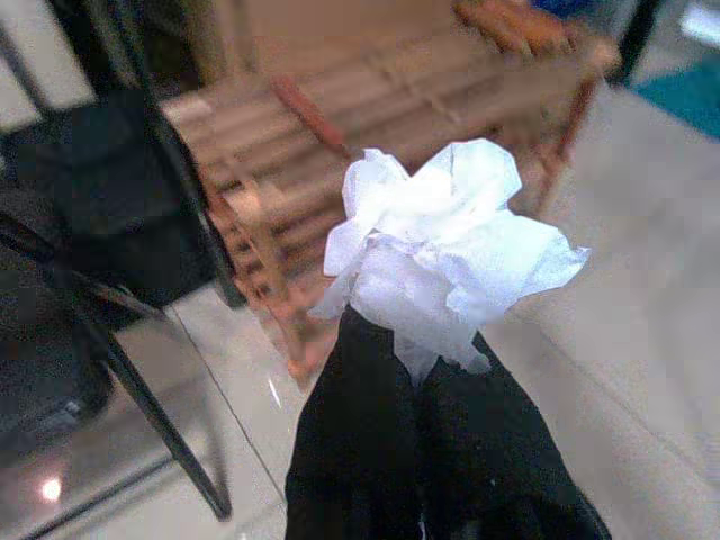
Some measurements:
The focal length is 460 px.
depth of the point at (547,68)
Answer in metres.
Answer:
0.651
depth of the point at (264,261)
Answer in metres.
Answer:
0.543
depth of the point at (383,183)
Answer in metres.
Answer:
0.084
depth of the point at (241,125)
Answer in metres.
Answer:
0.566
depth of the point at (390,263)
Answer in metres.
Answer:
0.074
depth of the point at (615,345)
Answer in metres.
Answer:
0.856
